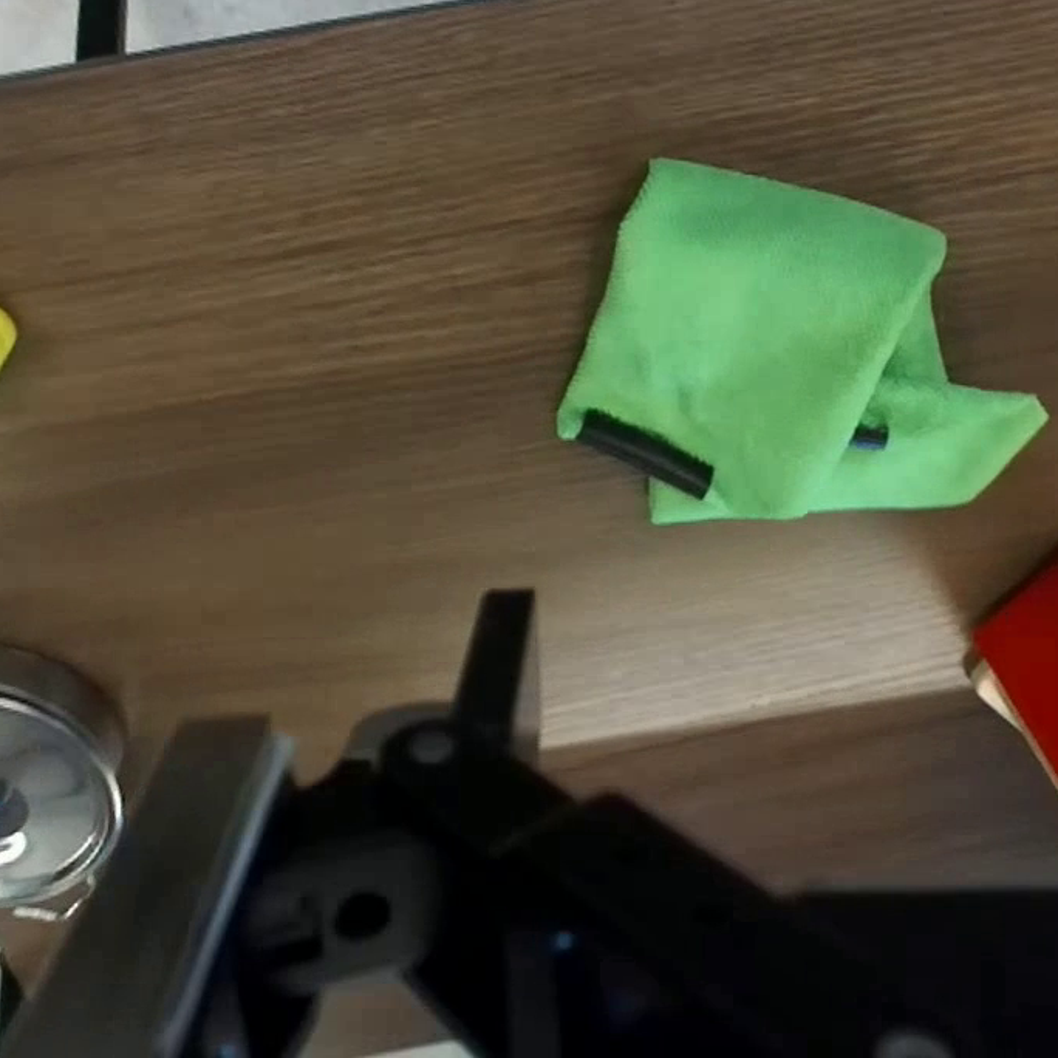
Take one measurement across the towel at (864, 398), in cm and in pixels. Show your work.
Actual size ≈ 14.6 cm
Edge pixels: (599, 310), (1017, 449)
Apparent size = √((1017 − 599)² + (449 − 310)²) = 441 px
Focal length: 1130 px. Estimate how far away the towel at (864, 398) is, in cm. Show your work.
Depth = focal length × actual size / apparent size = 1130 × 14.6 / 441 = 37.4 cm
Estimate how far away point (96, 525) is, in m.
0.40
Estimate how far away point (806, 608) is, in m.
0.45
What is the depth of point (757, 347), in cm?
36.9
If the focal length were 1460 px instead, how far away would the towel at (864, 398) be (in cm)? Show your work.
Depth = focal length × actual size / apparent size = 1460 × 14.6 / 441 = 48.3 cm
